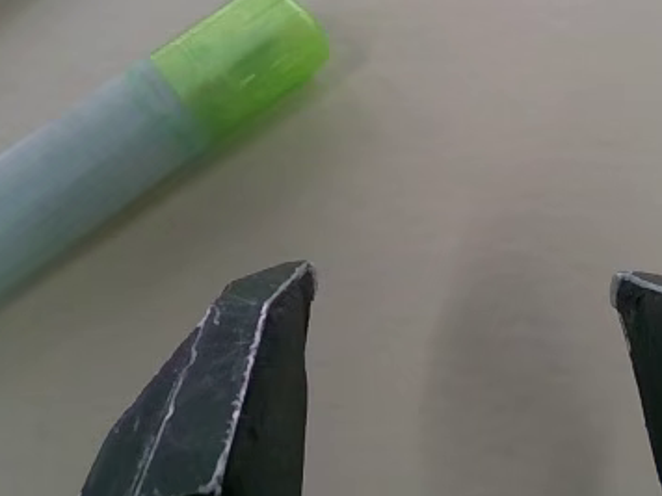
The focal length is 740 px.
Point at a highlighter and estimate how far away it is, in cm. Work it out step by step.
Location: (82, 162)
Edges: (53, 125), (114, 216)
Size in the image = sqrt((114 - 53)^2 + (216 - 125)^2) = 110 px
Physical size: about 2.6 cm
Depth = focal length * physical size / size in the image = 740 * 2.6 / 110 = 17.5 cm
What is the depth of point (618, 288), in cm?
10.2
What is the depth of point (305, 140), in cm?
16.2
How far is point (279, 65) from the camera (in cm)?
16.7
